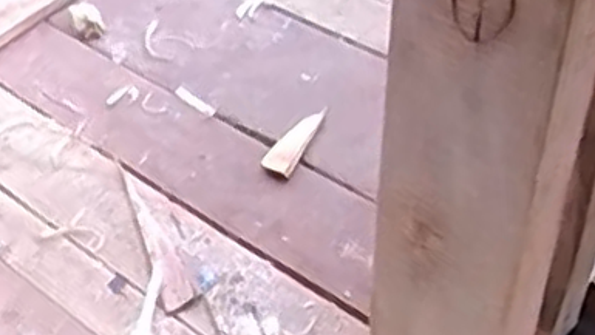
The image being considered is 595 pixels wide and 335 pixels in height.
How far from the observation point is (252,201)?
852 millimetres

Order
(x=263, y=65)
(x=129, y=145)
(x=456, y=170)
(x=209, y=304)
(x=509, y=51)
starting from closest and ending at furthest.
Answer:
(x=509, y=51)
(x=456, y=170)
(x=209, y=304)
(x=129, y=145)
(x=263, y=65)

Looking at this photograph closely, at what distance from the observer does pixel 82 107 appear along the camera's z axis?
96.8 centimetres

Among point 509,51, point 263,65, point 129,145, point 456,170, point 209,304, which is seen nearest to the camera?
point 509,51

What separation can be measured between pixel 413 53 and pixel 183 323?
0.354m

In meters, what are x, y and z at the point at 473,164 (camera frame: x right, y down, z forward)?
(0.087, -0.002, 0.472)

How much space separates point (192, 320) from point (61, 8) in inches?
21.11

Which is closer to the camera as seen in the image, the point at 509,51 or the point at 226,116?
the point at 509,51

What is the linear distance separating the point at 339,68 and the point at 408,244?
0.552 metres

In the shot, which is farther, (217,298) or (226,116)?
(226,116)

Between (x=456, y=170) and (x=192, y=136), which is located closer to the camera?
(x=456, y=170)

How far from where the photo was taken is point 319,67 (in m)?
1.065

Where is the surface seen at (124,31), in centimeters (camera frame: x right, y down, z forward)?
(-20.1, -15.8, 110.8)

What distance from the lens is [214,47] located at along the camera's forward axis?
107.9 cm

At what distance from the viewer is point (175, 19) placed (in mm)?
1126

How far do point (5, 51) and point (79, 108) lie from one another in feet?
0.549

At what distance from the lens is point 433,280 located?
1.729ft

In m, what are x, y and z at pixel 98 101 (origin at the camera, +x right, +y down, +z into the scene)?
(-0.204, -0.068, 0.978)

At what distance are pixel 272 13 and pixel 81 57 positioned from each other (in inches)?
9.22

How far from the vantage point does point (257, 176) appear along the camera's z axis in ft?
2.870

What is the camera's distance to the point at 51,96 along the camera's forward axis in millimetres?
991

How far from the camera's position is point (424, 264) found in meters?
0.527

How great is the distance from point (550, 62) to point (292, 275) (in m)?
0.407
